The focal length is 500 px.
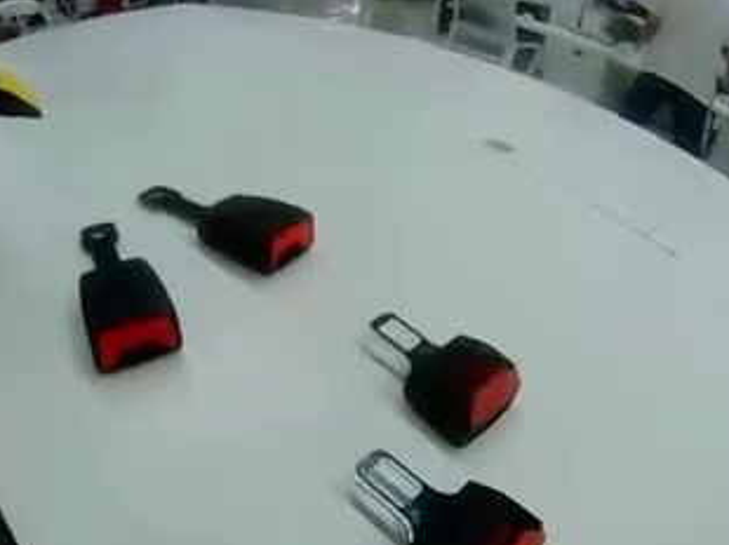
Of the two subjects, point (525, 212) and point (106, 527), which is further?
point (525, 212)

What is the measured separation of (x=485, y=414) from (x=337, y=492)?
3.56 inches

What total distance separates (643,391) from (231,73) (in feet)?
2.414

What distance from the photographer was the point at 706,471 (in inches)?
10.81

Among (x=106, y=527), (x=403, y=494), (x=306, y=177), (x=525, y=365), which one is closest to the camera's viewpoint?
(x=106, y=527)

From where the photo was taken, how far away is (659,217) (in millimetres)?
665

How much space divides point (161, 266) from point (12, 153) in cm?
33.8

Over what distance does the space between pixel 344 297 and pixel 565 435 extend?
175 millimetres

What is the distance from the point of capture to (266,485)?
21.9 cm

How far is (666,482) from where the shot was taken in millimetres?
261

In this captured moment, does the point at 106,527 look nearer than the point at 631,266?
Yes

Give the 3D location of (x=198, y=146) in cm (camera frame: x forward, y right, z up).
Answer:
(51.8, -17.5, 14.4)

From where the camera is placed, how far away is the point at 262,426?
24.7cm

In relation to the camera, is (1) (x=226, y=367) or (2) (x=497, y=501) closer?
(2) (x=497, y=501)

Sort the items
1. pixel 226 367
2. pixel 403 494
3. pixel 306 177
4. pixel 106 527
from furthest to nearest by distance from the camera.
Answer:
1. pixel 306 177
2. pixel 226 367
3. pixel 403 494
4. pixel 106 527

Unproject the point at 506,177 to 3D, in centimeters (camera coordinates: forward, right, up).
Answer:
(61.4, 18.1, 12.5)

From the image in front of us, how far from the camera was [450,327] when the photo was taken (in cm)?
34.3

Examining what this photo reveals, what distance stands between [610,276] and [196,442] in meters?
0.417

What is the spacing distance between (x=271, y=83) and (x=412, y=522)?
688mm

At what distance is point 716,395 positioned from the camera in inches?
13.67

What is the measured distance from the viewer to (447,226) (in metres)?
0.467

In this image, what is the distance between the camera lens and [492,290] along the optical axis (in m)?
0.392

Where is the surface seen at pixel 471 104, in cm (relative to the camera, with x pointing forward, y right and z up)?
(84.6, 19.4, 30.3)
